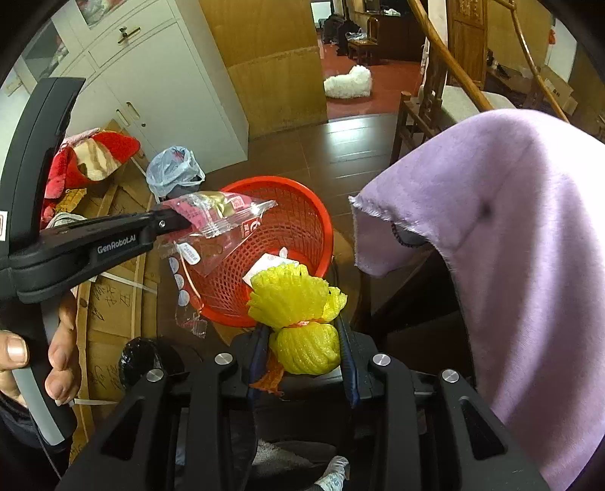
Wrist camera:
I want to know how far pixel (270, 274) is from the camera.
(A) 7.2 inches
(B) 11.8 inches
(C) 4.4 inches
(C)
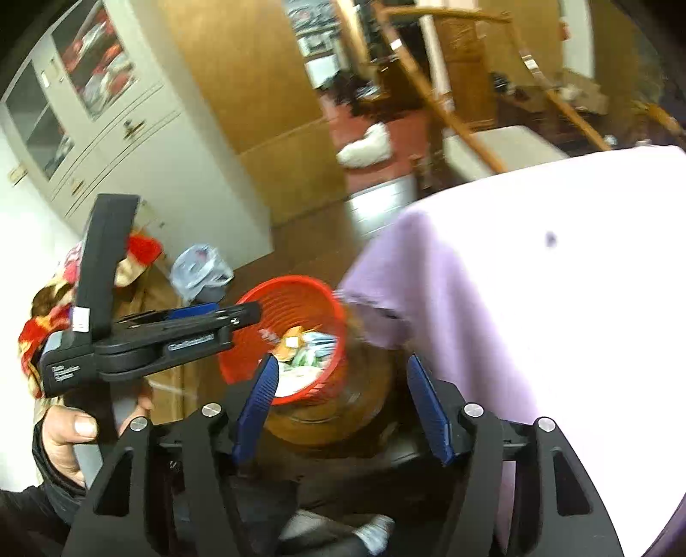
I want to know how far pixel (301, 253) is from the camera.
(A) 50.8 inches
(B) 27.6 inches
(A)
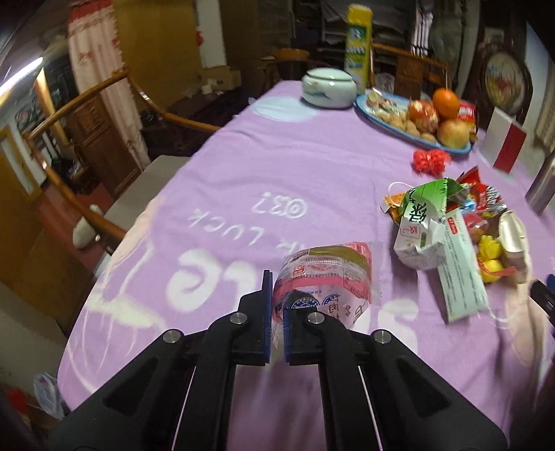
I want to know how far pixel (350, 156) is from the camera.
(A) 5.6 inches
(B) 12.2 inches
(B)
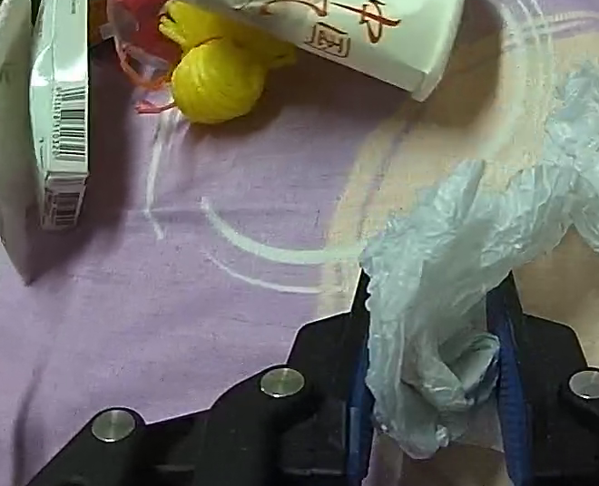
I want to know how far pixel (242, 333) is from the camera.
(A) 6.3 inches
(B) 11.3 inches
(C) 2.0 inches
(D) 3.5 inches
(A)
